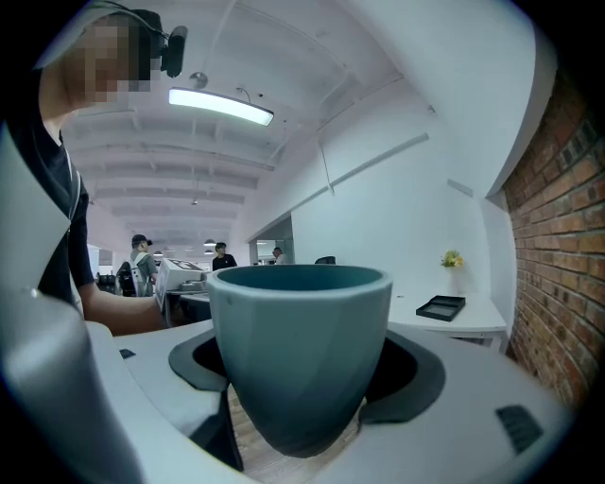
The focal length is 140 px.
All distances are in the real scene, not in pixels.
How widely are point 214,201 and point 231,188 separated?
105.3 cm

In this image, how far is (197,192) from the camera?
142.88 inches

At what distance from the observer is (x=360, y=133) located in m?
1.364

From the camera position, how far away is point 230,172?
323.4cm

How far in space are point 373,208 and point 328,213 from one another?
2.099 ft

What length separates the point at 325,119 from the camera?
1.755 m

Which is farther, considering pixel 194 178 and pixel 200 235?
pixel 200 235

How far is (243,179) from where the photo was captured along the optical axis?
11.842 feet

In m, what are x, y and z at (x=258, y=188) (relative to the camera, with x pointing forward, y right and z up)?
(3.840, -1.279, 1.574)

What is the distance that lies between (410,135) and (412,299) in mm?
1503

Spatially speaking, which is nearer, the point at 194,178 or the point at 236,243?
the point at 194,178

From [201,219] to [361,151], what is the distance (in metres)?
5.679

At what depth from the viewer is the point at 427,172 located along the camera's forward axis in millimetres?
929

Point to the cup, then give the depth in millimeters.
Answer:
(298, 349), 53 millimeters

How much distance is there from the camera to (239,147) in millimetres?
2328

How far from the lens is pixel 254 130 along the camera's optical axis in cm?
211.5

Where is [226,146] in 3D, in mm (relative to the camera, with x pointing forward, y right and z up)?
(2183, -1438, 1828)

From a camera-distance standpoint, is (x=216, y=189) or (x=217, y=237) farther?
(x=217, y=237)
